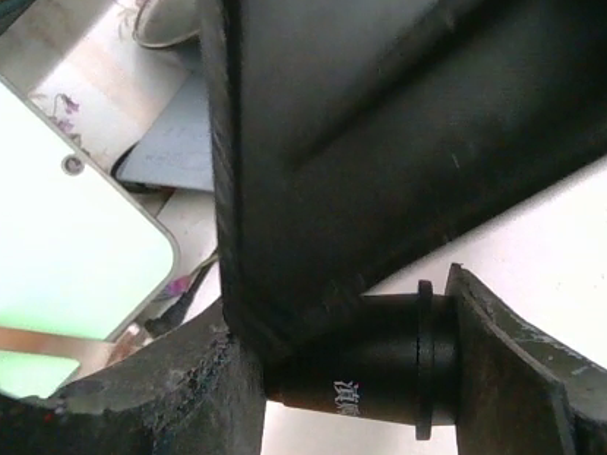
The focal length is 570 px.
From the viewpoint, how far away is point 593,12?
68mm

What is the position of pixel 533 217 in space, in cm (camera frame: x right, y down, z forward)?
(15.3, -0.7, 37.3)

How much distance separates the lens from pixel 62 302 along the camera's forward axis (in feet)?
1.527

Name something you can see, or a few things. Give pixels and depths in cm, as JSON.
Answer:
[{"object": "black capsule", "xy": [366, 376], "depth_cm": 12.8}]

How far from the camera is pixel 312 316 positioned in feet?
0.314

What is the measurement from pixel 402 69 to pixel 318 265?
0.108 feet

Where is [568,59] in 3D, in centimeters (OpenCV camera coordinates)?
(3.4, -2.1, 7.0)

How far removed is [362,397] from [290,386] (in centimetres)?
1.7

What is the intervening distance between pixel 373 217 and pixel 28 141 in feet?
1.442

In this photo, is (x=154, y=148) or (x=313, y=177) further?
(x=154, y=148)

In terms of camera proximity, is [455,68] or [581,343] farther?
[581,343]

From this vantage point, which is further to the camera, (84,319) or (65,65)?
(65,65)

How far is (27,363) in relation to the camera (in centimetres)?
46.2

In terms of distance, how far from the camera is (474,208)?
3.13 inches

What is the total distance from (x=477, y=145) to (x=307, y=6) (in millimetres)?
30

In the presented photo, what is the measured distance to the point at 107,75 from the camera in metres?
0.656

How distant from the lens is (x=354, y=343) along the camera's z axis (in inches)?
5.09

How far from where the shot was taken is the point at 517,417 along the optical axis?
0.084 meters
